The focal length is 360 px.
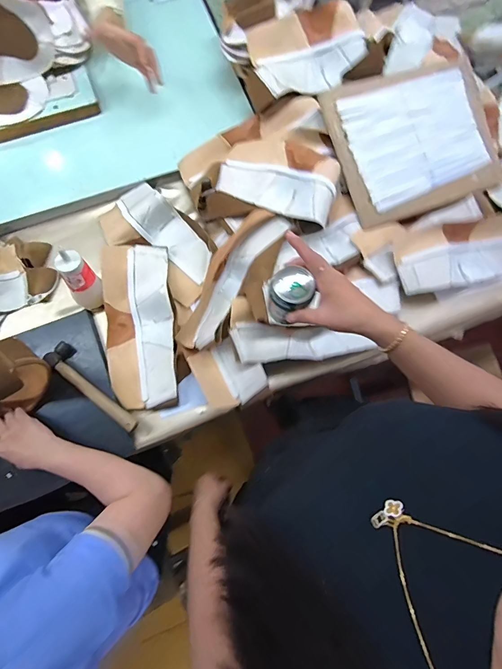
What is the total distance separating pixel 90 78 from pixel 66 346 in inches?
24.55

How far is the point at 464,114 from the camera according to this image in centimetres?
77.5

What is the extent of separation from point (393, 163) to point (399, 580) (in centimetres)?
75.9

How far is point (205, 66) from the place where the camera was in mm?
832

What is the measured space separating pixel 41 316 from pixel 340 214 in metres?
0.657

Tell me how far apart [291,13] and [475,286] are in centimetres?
67.1

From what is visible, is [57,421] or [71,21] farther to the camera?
[71,21]

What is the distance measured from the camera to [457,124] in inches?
30.34

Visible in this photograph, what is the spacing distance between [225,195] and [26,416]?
1.824 ft

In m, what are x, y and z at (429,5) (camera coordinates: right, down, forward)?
(0.456, -0.840, 0.906)

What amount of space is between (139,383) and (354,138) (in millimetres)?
646

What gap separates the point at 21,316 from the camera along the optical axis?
726mm

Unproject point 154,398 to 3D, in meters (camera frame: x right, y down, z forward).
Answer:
(-0.184, 0.122, 0.676)

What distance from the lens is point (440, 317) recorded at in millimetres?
765

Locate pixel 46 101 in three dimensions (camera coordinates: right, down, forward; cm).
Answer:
(-45.2, -51.5, 78.6)

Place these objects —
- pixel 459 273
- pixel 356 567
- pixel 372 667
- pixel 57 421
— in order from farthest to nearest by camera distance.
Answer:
1. pixel 459 273
2. pixel 57 421
3. pixel 356 567
4. pixel 372 667

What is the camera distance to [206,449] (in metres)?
1.396

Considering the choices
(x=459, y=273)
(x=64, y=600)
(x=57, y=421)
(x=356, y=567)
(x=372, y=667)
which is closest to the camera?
(x=372, y=667)

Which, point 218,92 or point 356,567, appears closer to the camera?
point 356,567

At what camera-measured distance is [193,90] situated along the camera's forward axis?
82.9cm

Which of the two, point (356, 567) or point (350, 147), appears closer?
point (356, 567)

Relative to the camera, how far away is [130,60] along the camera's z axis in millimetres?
712

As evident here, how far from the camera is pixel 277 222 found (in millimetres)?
708
